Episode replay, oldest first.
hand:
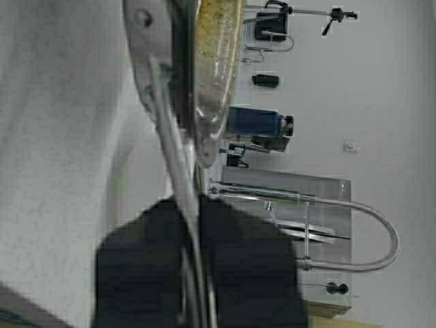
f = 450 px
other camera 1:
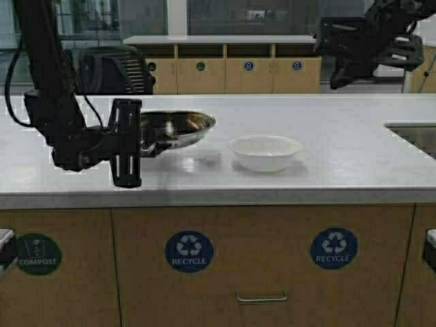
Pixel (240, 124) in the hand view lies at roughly 1.53 meters from the camera.
